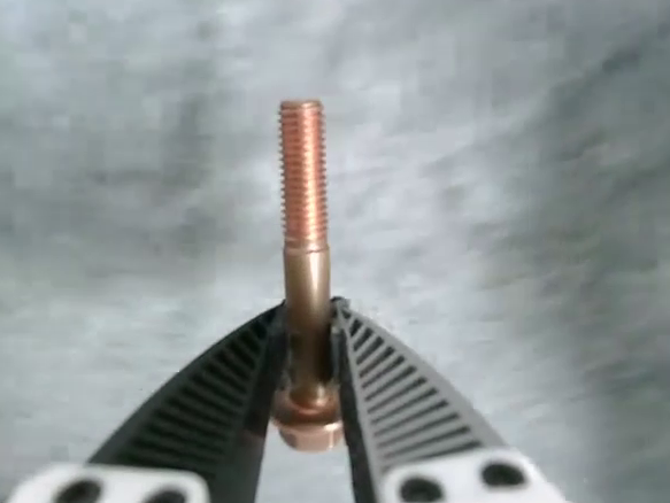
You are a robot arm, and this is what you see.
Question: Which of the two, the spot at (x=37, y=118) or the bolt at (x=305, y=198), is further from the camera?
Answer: spot at (x=37, y=118)

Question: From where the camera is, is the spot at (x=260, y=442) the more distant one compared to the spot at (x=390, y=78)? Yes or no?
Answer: No

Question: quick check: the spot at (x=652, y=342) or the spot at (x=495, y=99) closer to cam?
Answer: spot at (x=495, y=99)

